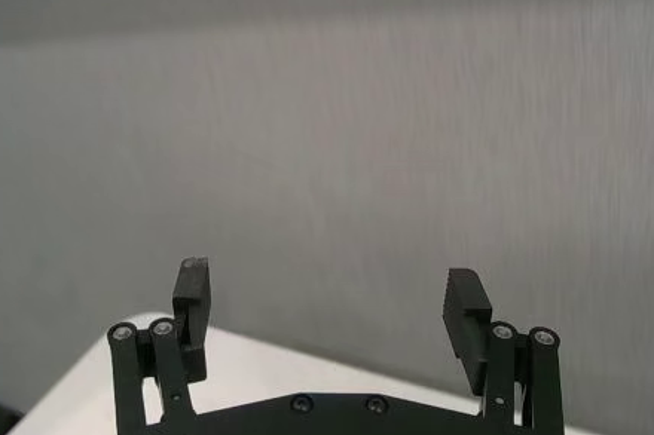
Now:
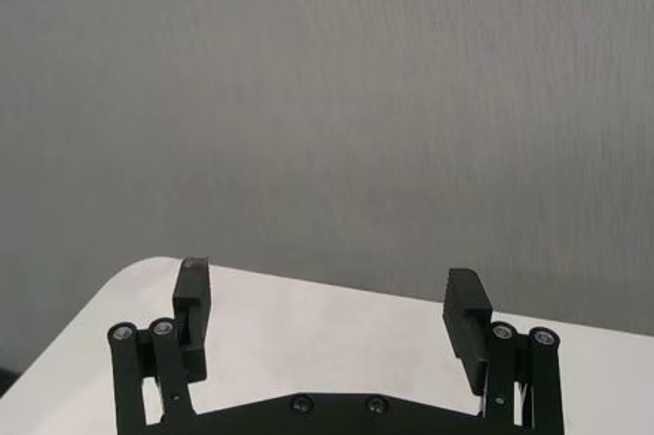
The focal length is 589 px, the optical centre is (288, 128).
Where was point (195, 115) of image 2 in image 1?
[204, 177]
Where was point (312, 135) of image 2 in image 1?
[316, 209]
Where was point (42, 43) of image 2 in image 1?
[60, 94]
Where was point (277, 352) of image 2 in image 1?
hidden
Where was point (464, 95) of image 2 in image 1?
[465, 189]
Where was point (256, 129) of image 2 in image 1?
[262, 197]
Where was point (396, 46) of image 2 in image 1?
[404, 138]
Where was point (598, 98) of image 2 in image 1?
[590, 206]
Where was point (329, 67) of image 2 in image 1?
[338, 149]
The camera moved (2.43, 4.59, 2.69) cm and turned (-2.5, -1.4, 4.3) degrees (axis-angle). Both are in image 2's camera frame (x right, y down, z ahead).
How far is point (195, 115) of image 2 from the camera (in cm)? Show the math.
Match in image 1: (204, 177)
Lens distortion: small
Corrected for the turn = (204, 177) rotated by (2.5, 1.4, -4.3) degrees = (222, 157)
Parallax in y = 157 - 115 = 42 px
Pixels from centre = 157 - 128 = 29 px
Depth = (focal length · move down - pixels from centre · move ahead) / parallax = (589 · 4.59 - 29 · 2.69) / 42 = (2703.51 - 78.01) / 42 = 2625.5 / 42 = 62.5 cm
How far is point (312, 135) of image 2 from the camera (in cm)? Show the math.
Match in image 1: (316, 209)
Lens distortion: small
Corrected for the turn = (316, 209) rotated by (2.5, 1.4, -4.3) degrees = (335, 180)
Parallax in y = 180 - 135 = 45 px
Pixels from centre = 180 - 128 = 52 px
Depth = (focal length · move down - pixels from centre · move ahead) / parallax = (589 · 4.59 - 52 · 2.69) / 45 = (2703.51 - 139.88) / 45 = 2563.63 / 45 = 57.0 cm
